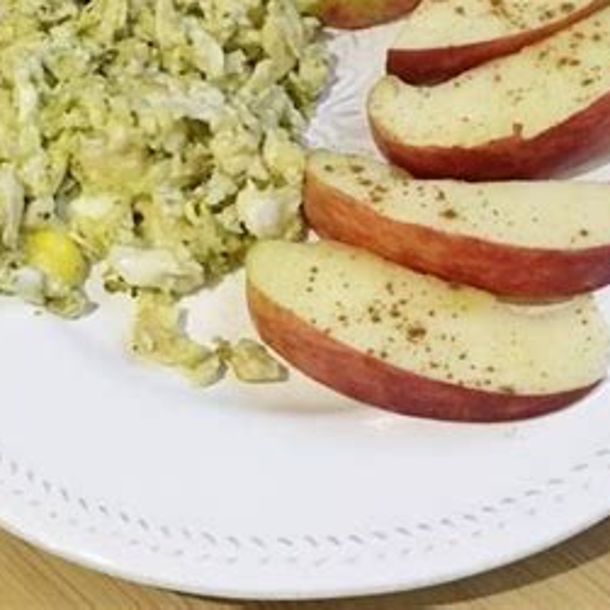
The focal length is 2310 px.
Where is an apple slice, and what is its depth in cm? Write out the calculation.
Location: (421, 336)
Edge pixels: (249, 295), (601, 377)
Apparent size = √((601 − 249)² + (377 − 295)²) = 361 px
Physical size ≈ 7.4 cm
Distance from the camera = focal length × physical size / apparent size = 2310 × 7.4 / 361 = 47.4 cm
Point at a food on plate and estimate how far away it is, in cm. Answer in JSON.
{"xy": [122, 91], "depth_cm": 51.4}
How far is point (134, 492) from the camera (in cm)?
46.3
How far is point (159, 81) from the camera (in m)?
0.517
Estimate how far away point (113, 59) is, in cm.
52.6
